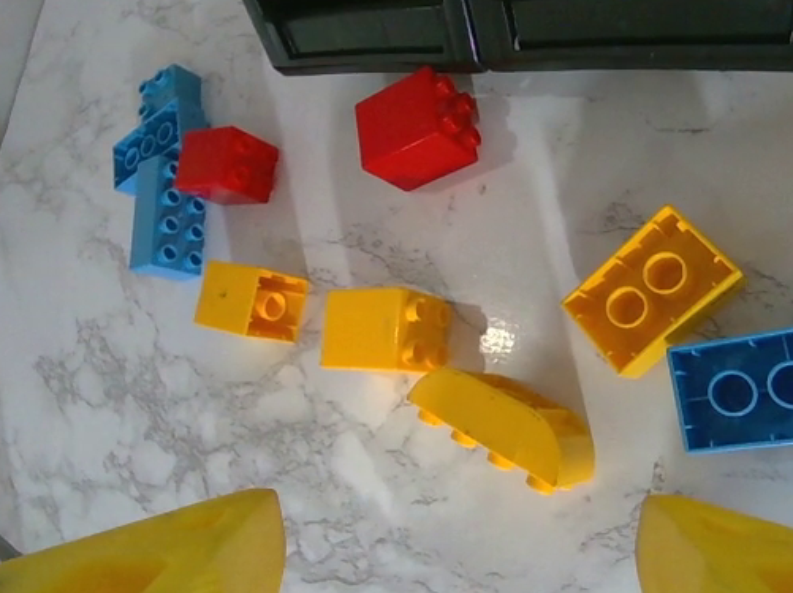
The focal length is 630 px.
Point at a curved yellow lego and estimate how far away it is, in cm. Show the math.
Location: (500, 426)
Endpoints: (427, 374), (593, 473)
Span in pixels = √((593 − 427)² + (473 − 374)²) = 193 px
Physical span ≈ 6.6 cm
Distance from the camera = focal length × physical span ÷ span in pixels = 630 × 6.6 ÷ 193 = 21.5 cm
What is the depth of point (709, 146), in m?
0.215
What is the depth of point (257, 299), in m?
0.287
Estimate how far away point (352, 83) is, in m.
0.314
